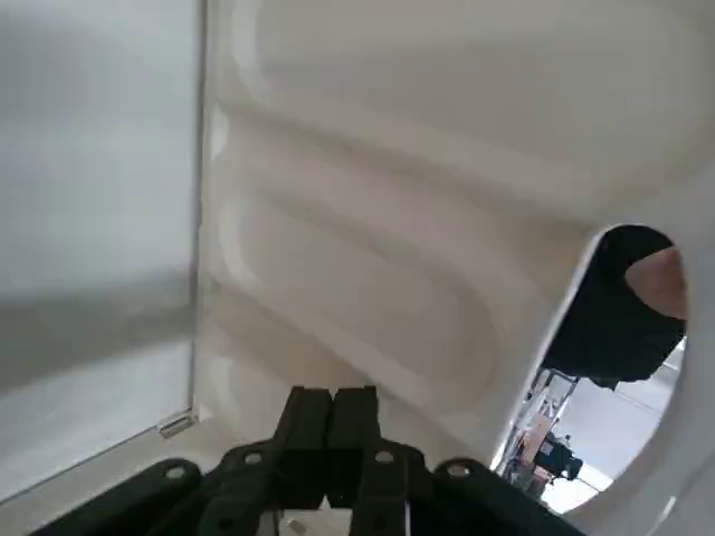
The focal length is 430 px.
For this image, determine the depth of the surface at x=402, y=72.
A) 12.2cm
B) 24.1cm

A)

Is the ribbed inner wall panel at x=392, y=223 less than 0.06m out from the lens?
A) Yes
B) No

B)

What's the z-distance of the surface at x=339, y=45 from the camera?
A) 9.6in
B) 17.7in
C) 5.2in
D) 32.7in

C)

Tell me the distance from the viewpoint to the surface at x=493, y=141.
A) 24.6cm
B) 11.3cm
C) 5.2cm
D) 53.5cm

B)

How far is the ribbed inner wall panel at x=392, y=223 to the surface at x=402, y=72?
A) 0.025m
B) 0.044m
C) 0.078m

B)

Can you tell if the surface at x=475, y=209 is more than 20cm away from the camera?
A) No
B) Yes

A)

